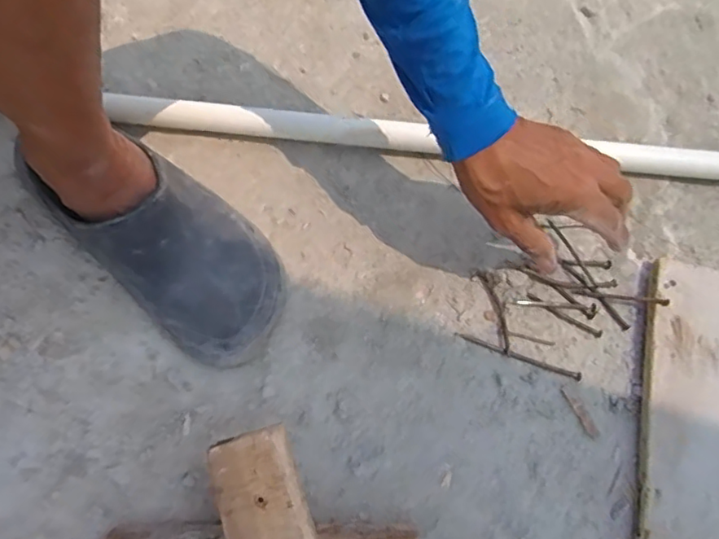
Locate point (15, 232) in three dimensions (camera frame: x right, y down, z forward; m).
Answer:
(-0.303, -0.033, 0.488)

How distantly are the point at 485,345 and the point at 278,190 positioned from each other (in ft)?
0.758

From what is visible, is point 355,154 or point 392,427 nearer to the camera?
point 392,427

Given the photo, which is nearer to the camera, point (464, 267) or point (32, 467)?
point (32, 467)

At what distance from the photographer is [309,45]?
1.953 ft

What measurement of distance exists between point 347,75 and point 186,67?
163 millimetres

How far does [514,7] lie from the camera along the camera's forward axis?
2.115ft

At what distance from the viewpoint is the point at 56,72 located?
0.253 metres

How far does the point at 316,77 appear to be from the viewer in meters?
0.583

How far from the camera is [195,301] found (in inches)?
17.45

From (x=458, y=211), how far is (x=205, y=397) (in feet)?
0.922

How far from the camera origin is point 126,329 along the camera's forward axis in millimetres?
472

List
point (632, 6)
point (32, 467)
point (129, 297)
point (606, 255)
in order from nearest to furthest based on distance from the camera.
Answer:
point (32, 467)
point (129, 297)
point (606, 255)
point (632, 6)

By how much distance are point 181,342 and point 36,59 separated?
10.47 inches

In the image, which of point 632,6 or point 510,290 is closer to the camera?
point 510,290

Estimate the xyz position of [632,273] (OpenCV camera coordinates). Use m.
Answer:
(0.246, 0.003, 0.539)

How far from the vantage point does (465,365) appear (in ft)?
1.600

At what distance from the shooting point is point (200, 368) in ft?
1.517

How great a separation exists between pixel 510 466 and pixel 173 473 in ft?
0.860

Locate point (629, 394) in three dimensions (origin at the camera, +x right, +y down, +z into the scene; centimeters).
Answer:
(22.4, 10.4, 49.7)

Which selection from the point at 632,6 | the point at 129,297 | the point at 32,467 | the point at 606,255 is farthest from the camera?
the point at 632,6

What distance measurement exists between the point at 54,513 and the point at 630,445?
1.467 feet

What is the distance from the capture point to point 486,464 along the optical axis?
1.508 ft
